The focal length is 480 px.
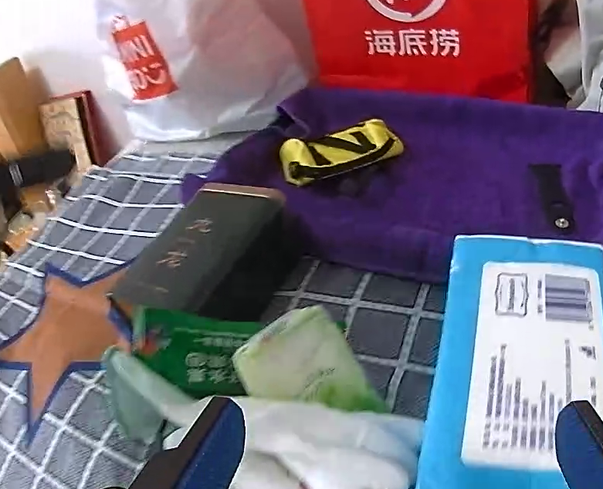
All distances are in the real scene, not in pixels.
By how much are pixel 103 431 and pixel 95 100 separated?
755 mm

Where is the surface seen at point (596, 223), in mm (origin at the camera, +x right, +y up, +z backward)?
(214, 19, -302)

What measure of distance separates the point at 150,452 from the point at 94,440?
50mm

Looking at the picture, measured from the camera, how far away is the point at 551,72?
16.36 inches

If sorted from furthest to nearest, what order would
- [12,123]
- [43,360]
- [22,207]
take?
1. [22,207]
2. [12,123]
3. [43,360]

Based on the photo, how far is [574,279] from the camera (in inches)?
8.53

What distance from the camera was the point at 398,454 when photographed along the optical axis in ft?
0.661

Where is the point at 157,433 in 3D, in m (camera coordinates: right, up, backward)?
(-0.092, -0.111, -0.266)

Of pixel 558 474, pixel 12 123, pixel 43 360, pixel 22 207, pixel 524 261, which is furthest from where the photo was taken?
pixel 22 207

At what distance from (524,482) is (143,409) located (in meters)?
0.203

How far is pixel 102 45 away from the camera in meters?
0.534

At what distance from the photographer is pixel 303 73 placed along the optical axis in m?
0.531

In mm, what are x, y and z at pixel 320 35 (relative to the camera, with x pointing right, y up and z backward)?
(12, 223, -476)

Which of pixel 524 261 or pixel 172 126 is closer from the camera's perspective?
pixel 524 261

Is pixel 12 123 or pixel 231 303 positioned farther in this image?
pixel 12 123

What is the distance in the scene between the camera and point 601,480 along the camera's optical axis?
7.0 cm

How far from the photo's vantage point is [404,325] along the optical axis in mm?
295

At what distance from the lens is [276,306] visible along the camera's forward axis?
0.335m

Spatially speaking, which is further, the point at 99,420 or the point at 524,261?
the point at 99,420

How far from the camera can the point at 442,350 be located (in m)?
0.211

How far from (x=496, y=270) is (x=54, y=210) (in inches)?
19.70

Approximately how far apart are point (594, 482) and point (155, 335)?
23.5cm

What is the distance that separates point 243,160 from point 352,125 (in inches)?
5.10
